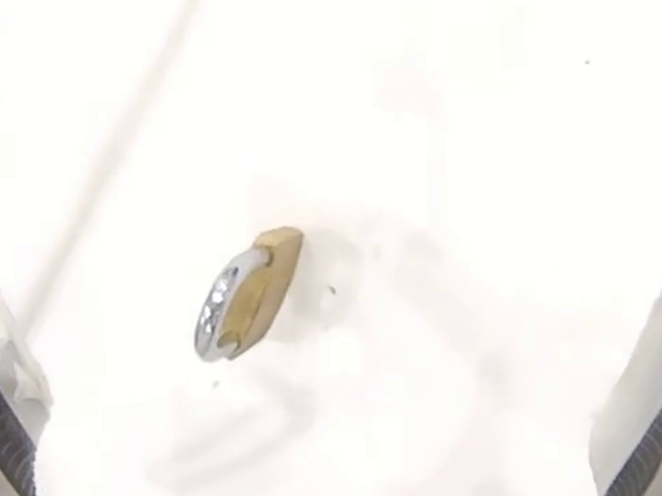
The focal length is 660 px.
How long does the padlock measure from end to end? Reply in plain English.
Looks like 2.0 inches.
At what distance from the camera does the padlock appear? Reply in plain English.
The camera is 8.7 inches from the padlock.
